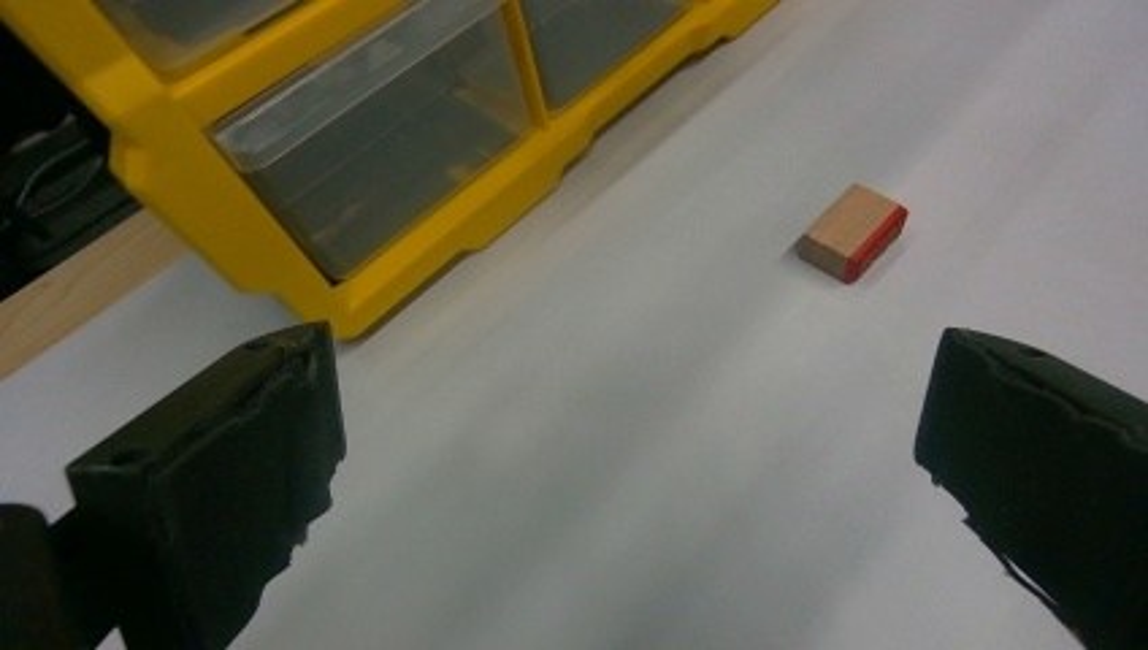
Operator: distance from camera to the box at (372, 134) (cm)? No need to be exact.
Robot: Approx. 21 cm
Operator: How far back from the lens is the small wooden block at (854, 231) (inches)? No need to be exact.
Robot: Approx. 9 in
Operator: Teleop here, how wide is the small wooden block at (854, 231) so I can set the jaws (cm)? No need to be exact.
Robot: Approx. 3 cm
